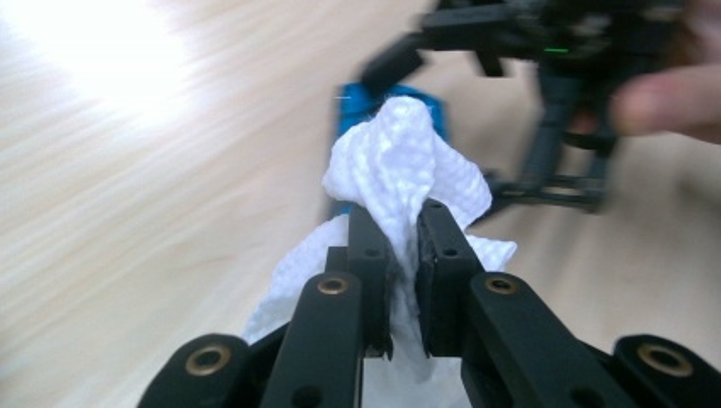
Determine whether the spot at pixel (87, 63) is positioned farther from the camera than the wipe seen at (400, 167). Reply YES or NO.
YES.
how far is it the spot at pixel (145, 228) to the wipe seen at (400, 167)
15.1 cm.
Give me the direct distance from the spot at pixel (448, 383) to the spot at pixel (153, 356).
12.7 cm.
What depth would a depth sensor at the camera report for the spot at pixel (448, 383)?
8.8 cm.
